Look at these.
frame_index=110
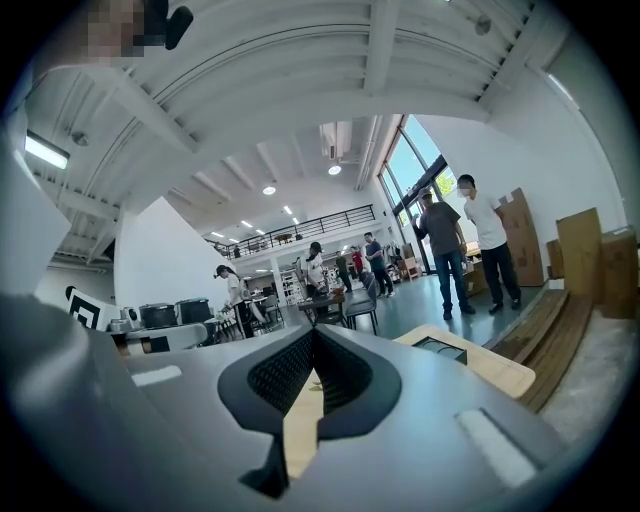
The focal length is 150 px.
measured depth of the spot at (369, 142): 4.02 m
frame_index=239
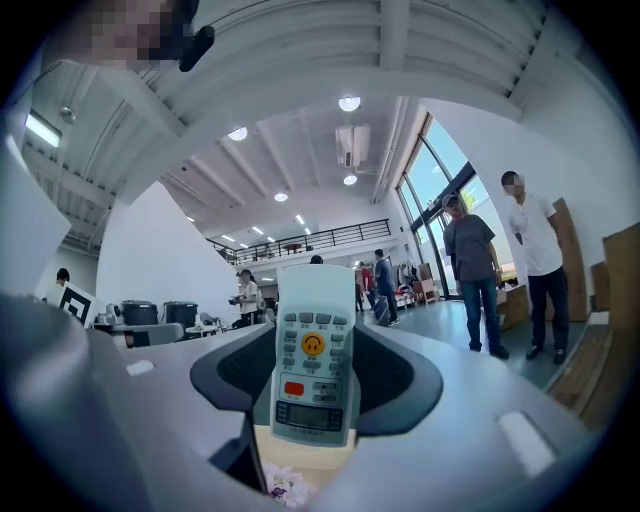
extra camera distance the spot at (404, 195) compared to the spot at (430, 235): 1.07 m
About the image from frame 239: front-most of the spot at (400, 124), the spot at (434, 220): The spot at (400, 124)
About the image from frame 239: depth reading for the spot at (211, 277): 3.60 m
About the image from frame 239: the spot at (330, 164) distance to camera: 5.44 m
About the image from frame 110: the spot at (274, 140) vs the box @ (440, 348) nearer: The box @ (440, 348)
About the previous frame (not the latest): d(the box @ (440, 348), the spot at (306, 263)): 2.18 m
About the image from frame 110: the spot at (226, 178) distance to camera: 5.55 m
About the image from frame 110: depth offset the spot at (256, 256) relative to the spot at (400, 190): 1.72 m
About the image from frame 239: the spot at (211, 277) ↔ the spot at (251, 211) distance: 4.16 m
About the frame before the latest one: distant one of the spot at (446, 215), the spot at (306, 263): The spot at (306, 263)
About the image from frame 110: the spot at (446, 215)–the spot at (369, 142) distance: 3.80 m
